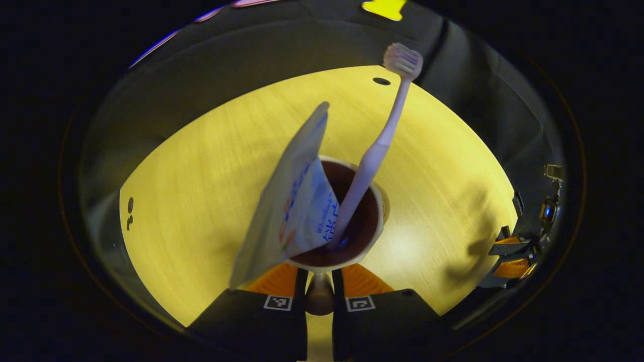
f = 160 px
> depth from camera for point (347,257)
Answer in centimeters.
10.3 cm
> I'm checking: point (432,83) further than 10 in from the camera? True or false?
true
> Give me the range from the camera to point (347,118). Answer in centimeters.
28.3 cm
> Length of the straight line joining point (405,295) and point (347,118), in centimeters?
31.1 cm
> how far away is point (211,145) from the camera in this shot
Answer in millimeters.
265 mm
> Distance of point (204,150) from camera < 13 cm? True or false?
false
